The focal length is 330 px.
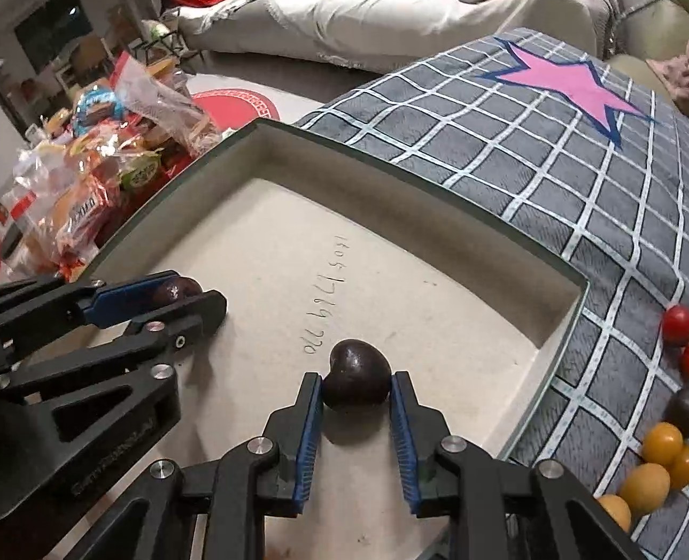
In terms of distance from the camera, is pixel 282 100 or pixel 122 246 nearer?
pixel 122 246

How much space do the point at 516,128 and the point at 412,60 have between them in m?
0.893

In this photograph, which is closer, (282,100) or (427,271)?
(427,271)

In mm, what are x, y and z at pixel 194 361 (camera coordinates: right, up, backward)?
(-72, -38, -144)

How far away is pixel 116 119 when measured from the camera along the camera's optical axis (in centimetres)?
53.6

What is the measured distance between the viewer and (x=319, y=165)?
0.585ft

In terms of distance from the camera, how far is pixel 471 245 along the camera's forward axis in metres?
0.139

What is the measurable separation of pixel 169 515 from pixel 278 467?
30mm

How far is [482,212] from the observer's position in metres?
0.130

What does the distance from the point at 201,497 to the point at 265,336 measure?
0.297ft

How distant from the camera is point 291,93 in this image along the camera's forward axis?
135.1 centimetres

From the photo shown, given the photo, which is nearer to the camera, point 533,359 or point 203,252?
point 533,359

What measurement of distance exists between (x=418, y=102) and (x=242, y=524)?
27.5 centimetres

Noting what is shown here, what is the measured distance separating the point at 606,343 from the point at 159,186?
0.599 meters

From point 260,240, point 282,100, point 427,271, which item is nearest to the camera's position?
point 427,271

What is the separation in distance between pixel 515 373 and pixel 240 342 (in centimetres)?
12.4

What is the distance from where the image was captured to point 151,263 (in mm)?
179

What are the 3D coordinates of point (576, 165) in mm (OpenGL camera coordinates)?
(165, 86, -183)

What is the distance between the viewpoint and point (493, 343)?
13.0cm

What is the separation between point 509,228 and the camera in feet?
0.408

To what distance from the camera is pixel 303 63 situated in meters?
1.397

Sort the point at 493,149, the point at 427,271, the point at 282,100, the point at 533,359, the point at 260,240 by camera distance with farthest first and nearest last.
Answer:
the point at 282,100, the point at 493,149, the point at 260,240, the point at 427,271, the point at 533,359

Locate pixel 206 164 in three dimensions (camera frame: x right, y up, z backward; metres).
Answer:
(-0.084, 0.071, -0.180)
